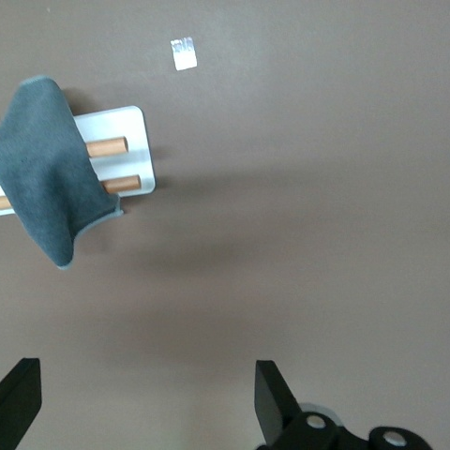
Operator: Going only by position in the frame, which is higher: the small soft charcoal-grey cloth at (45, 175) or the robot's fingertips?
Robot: In the frame, the small soft charcoal-grey cloth at (45, 175) appears higher than the robot's fingertips.
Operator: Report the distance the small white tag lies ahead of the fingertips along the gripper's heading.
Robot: Approx. 271 mm.
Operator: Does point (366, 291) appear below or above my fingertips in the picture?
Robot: Point (366, 291) appears above the fingertips in the picture.
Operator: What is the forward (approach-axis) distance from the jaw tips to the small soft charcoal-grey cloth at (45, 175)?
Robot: I'd say 166 mm.
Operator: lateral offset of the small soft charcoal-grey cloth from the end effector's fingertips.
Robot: For the small soft charcoal-grey cloth: 103 mm left.
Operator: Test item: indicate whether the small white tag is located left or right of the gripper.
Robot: The small white tag? right.
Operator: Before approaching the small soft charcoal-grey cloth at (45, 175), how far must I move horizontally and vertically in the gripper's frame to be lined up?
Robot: It's 103 mm left and 95 mm up in the gripper's frame.
